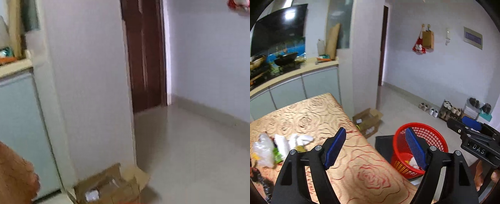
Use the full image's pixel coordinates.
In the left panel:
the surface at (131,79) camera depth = 210 cm.
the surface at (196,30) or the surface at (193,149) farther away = The surface at (196,30).
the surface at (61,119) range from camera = 86 cm.
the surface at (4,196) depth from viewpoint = 36 cm.
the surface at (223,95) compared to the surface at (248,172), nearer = The surface at (248,172).
